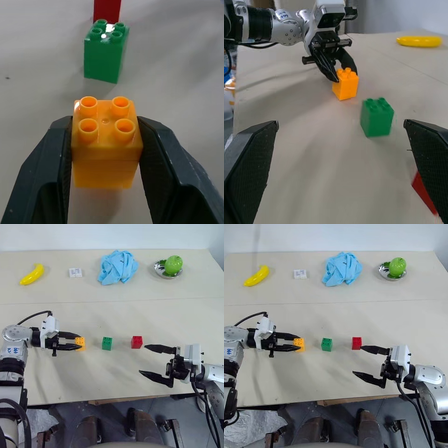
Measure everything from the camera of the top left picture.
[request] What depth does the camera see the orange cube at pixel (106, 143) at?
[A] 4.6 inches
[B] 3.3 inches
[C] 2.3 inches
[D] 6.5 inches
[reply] B
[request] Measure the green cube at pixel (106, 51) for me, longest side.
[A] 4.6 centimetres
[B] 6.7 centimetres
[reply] A
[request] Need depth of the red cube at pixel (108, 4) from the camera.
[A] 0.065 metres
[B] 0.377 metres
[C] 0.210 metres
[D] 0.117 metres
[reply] C
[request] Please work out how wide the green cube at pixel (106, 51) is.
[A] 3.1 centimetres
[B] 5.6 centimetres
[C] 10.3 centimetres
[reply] A
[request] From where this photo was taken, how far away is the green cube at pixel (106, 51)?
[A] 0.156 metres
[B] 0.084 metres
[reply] A
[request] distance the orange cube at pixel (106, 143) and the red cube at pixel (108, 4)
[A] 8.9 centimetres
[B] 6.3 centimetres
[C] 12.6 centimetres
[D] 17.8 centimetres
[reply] D
